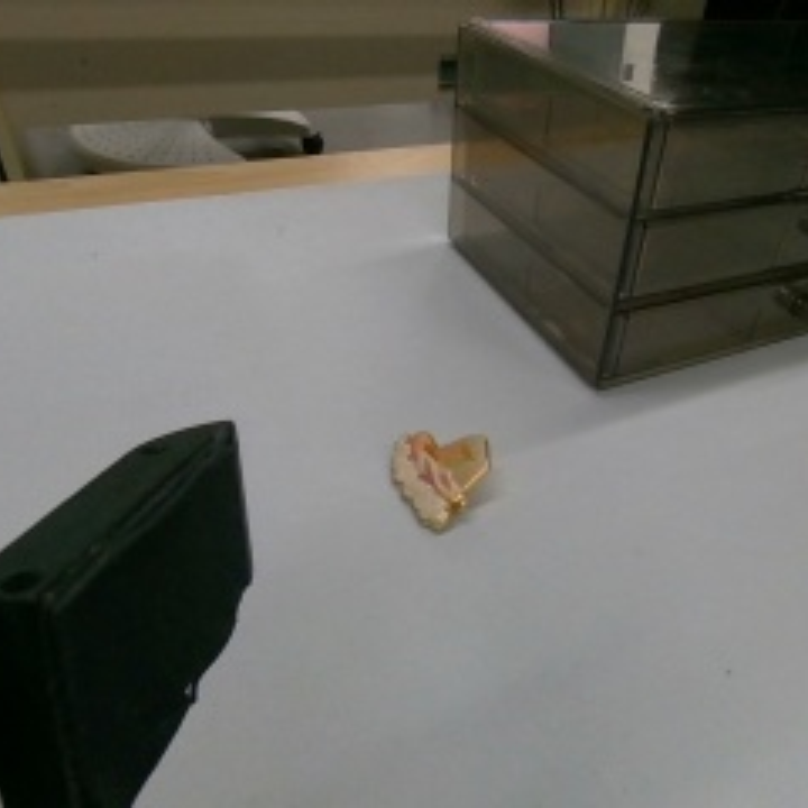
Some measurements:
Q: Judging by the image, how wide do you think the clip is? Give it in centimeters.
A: ~2.6 cm.
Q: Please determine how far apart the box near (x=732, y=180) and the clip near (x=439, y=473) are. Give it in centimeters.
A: ~14.3 cm.
